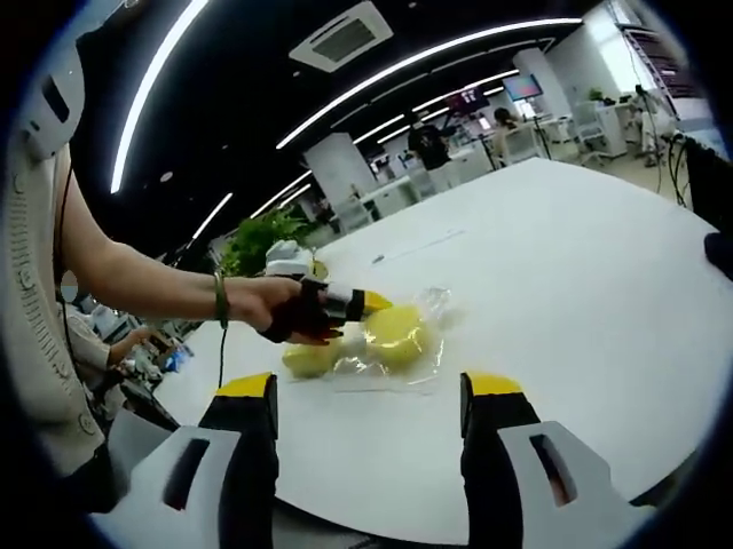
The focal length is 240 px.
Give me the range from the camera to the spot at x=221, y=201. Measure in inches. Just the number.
177.6
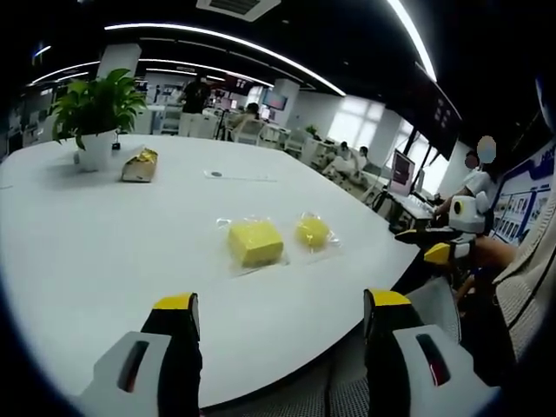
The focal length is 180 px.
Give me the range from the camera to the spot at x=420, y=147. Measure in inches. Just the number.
140.4
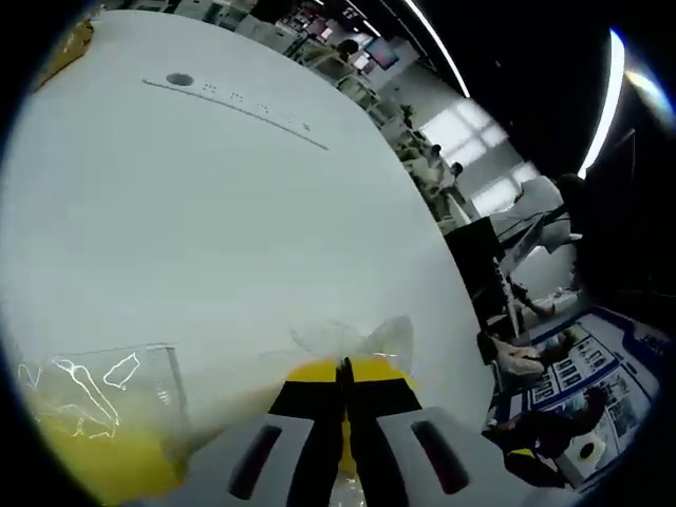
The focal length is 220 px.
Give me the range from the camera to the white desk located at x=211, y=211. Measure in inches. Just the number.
5.4
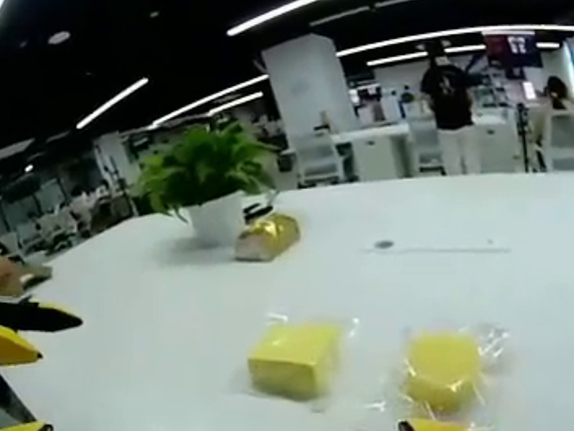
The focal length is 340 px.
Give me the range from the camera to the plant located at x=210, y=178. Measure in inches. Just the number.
33.3
